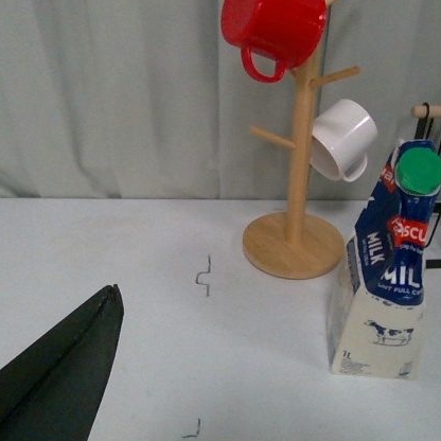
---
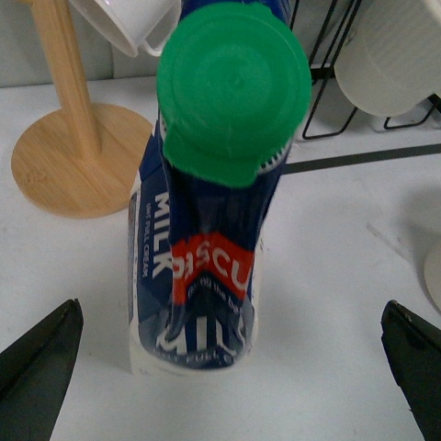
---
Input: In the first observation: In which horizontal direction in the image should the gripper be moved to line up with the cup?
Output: right
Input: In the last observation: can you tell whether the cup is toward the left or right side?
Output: left
